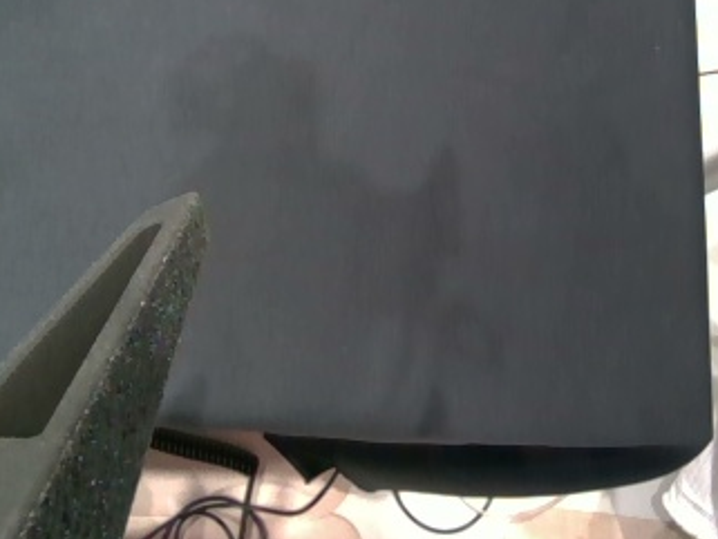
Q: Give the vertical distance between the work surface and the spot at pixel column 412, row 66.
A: 0 mm
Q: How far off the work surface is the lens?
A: 308 mm
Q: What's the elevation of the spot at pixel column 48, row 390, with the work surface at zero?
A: 210 mm
